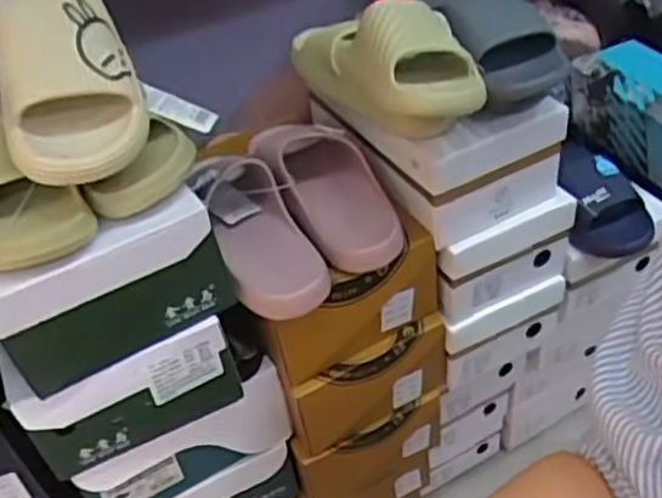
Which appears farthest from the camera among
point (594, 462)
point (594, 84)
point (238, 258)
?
point (594, 84)

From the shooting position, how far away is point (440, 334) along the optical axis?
0.846m

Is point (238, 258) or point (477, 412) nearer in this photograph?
point (238, 258)

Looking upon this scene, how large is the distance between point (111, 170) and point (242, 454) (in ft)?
1.304

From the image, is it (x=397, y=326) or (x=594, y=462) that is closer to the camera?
(x=594, y=462)

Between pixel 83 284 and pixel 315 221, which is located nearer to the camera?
pixel 83 284

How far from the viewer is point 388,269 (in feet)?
2.465

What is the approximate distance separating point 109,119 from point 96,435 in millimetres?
299

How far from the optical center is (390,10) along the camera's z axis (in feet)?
2.215

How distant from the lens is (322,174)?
33.29 inches

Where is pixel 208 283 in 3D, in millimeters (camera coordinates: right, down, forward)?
(-110, 32, 666)

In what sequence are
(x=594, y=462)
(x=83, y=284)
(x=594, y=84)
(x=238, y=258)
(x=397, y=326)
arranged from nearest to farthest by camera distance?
(x=594, y=462), (x=83, y=284), (x=238, y=258), (x=397, y=326), (x=594, y=84)

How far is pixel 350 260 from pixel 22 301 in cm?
30.1

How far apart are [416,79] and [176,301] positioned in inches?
11.49

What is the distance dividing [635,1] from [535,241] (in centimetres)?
63.4

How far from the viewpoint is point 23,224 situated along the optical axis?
1.927 feet

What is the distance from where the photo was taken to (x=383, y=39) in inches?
27.45

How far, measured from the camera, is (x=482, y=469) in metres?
1.203

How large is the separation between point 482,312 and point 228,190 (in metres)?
0.327

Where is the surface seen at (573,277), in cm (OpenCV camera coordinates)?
(30.9, 3.6, 90.7)

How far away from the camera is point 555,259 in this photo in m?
0.867

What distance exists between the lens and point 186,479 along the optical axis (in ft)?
2.673

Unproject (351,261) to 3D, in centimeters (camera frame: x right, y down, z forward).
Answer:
(2.1, 1.4, 73.1)
